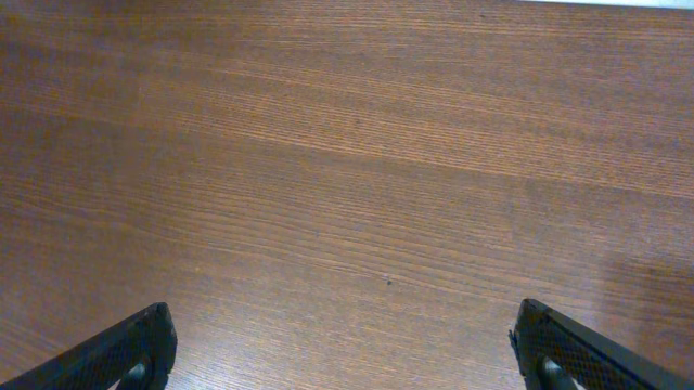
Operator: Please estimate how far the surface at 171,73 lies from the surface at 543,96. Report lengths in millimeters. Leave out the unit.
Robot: 348
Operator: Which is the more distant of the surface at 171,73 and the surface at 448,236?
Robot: surface at 171,73
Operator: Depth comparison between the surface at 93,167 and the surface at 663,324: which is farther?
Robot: surface at 93,167
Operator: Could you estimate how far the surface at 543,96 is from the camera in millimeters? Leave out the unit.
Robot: 294
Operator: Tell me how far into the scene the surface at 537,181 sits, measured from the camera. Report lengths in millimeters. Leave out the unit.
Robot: 290
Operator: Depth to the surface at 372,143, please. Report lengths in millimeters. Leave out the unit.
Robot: 314
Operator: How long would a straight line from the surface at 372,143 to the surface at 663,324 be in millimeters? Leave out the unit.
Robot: 269
